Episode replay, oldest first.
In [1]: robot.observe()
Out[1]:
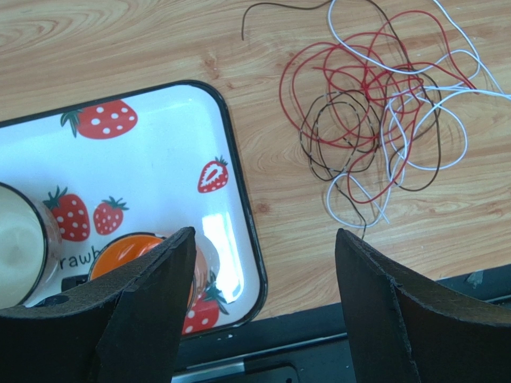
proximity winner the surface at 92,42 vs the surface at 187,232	surface at 187,232
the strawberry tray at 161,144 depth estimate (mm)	382
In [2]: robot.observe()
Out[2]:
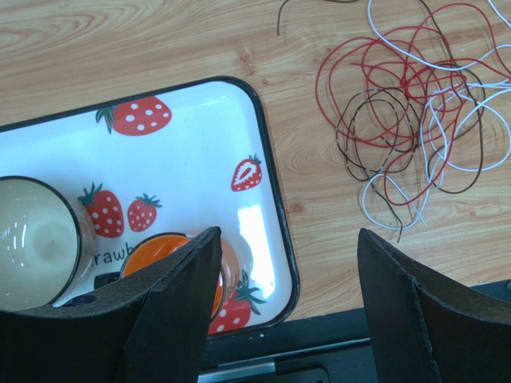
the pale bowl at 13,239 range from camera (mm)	375
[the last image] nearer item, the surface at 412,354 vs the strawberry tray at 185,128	surface at 412,354
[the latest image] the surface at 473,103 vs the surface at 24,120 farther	surface at 24,120
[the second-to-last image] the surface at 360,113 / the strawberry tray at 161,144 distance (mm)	222
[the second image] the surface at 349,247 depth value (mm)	357
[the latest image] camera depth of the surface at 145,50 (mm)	403
